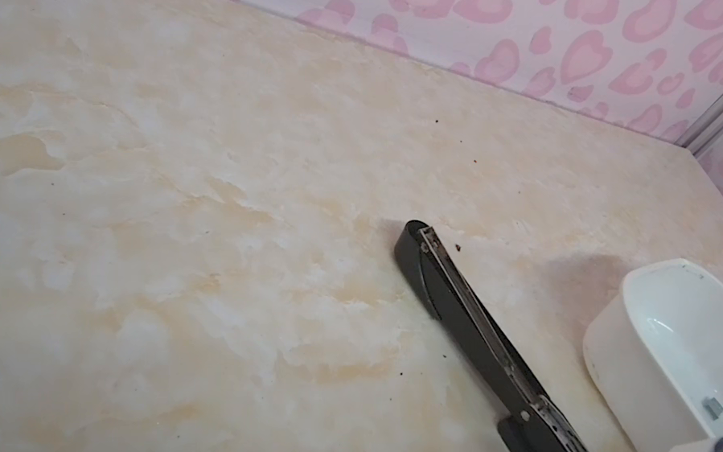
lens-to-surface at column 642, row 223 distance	0.596 meters.
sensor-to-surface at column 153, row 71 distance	0.411 meters.
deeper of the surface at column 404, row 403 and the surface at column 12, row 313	The surface at column 404, row 403.
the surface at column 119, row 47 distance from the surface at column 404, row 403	0.311 meters.
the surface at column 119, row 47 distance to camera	0.411 meters.
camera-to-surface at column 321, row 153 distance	0.432 meters.
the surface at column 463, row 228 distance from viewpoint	0.451 meters.
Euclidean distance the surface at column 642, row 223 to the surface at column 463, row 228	0.278 meters.
